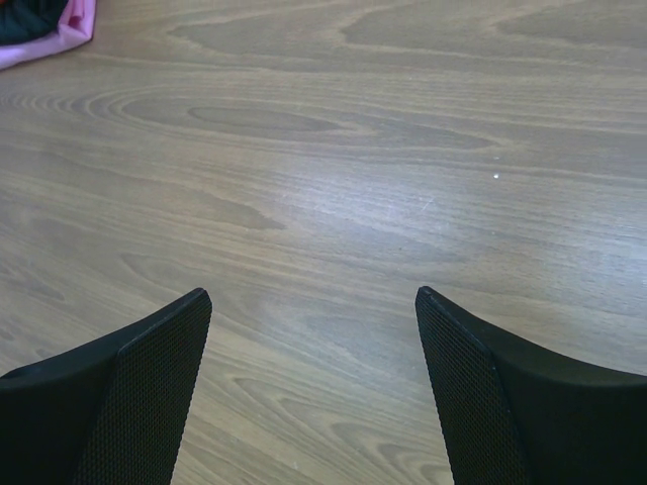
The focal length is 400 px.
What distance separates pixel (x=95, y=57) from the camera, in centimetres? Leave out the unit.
43
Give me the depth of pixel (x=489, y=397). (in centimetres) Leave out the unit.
9
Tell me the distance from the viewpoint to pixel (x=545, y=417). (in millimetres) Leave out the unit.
63
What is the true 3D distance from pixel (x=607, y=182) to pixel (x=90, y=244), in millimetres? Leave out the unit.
450
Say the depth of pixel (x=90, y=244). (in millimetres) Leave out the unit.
414
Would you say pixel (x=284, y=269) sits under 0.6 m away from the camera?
Yes
